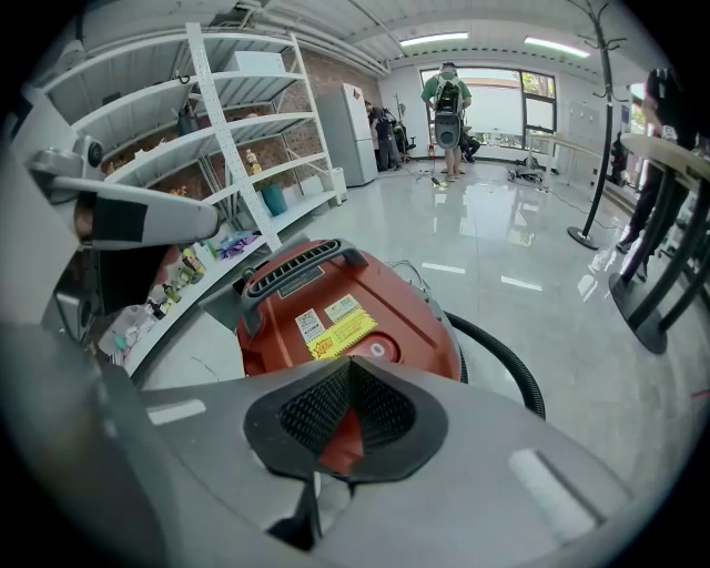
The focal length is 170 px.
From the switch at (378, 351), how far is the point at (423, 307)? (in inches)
They're about 2.5in apart.
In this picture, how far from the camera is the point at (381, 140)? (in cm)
Its depth is about 272.5cm.
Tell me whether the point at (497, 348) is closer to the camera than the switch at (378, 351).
no
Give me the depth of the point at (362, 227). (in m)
The depth is 1.239m.
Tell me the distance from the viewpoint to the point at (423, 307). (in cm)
It's 15.7cm away.
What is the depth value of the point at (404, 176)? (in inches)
Estimated at 95.1in.
